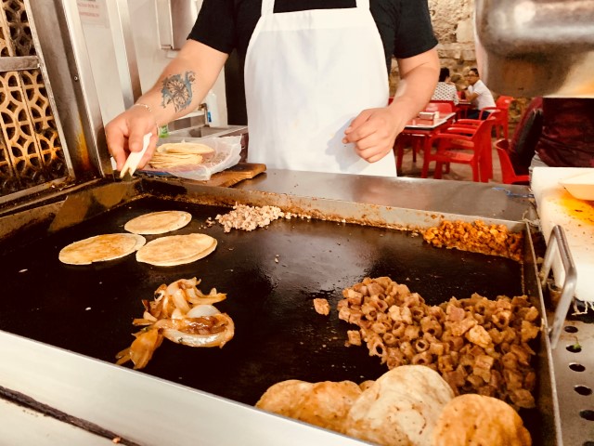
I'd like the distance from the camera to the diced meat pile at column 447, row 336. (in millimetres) 729 millimetres
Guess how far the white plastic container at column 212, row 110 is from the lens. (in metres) 2.426 metres
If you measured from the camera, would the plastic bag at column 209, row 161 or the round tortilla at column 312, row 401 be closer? the round tortilla
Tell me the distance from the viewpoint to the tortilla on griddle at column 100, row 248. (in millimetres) 984 millimetres
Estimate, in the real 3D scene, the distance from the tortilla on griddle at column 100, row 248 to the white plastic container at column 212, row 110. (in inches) 60.3 inches
